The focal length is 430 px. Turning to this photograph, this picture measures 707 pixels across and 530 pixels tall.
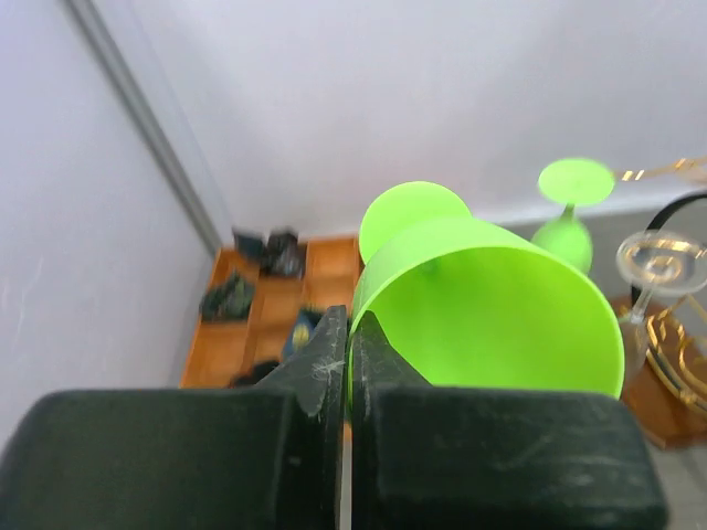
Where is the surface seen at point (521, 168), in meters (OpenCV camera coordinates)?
(0.285, -0.167, 0.732)

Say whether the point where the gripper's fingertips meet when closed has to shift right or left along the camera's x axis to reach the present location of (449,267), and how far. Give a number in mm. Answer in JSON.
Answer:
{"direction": "right", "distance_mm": 44}

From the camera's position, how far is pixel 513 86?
627 mm

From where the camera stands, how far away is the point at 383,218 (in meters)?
0.271

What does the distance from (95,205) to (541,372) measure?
0.575 m

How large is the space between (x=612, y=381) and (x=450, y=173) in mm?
658

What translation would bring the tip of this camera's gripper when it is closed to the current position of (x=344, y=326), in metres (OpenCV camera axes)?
(-0.001, 0.000, -0.027)

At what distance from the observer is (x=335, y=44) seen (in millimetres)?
581

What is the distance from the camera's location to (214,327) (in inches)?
26.92

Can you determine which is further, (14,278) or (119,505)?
(14,278)

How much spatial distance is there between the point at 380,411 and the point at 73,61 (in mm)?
660

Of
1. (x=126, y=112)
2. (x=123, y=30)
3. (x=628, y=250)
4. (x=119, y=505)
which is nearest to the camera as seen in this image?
(x=119, y=505)

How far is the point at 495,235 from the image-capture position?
4.89 inches

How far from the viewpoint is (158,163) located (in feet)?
2.271

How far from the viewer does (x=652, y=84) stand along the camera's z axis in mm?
622

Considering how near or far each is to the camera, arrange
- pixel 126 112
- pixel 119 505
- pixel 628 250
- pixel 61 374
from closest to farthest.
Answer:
pixel 119 505 < pixel 628 250 < pixel 61 374 < pixel 126 112

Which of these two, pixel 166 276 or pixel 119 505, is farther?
pixel 166 276

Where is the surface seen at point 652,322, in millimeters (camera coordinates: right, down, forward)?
(405, 76, 582)

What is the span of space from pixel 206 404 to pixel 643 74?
30.39 inches

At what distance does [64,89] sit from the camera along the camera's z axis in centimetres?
51.3

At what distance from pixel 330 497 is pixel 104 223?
59.8cm

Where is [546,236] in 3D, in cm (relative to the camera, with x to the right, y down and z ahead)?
(23.6, -3.7, 53.1)

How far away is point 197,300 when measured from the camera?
0.784m

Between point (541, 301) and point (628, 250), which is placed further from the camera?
point (628, 250)

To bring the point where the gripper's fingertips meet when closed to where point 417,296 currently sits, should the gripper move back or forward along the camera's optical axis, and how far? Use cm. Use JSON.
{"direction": "forward", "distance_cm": 4.3}

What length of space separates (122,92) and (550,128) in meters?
0.640

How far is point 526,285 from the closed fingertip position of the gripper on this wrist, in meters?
0.065
